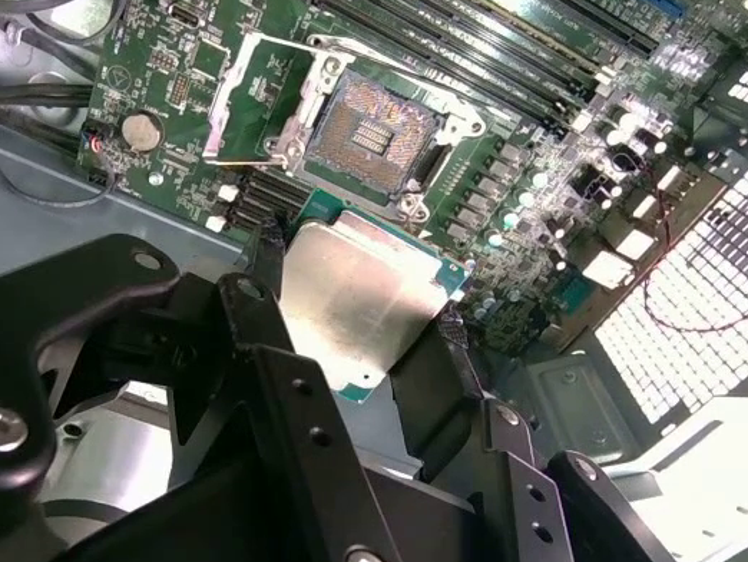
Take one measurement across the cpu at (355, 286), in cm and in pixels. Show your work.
True size ≈ 4.1 cm
Edges: (297, 231), (413, 340)
Size in pixels = √((413 - 297)² + (340 - 231)²) = 159 px
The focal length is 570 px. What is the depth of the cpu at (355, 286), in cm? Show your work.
Distance from the camera = focal length × true size / size in pixels = 570 × 4.1 / 159 = 14.7 cm
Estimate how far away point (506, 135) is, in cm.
30.2
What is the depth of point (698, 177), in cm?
29.6
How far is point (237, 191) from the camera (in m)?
0.31
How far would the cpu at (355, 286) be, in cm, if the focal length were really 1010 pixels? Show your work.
Distance from the camera = focal length × true size / size in pixels = 1010 × 4.1 / 159 = 26.0 cm
